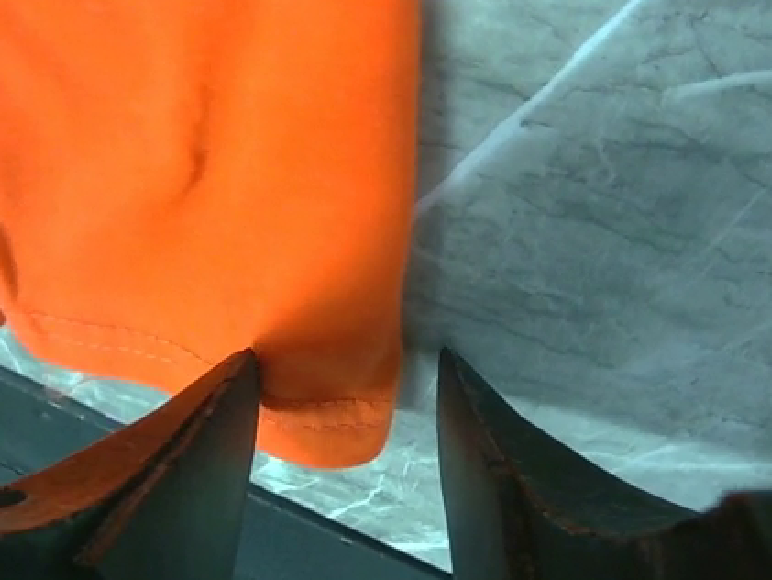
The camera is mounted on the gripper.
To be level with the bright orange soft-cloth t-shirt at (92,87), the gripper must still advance 2.5 cm.
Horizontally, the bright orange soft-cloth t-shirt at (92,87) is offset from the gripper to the left.
